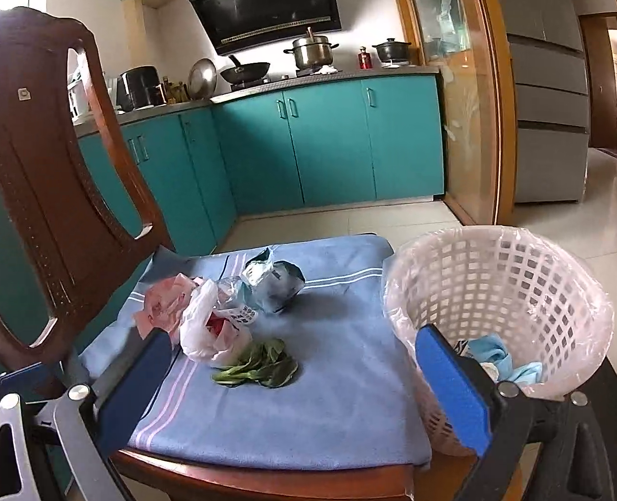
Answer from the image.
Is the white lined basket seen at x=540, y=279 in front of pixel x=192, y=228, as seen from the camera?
Yes
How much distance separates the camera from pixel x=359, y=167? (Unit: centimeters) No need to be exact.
Close to 157 cm.
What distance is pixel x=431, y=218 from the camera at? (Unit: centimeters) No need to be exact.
Close to 147 cm.
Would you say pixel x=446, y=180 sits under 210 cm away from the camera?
Yes
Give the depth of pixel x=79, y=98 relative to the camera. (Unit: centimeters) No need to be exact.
65 cm or so.
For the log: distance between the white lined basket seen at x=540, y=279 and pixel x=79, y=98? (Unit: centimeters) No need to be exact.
124 cm or so.
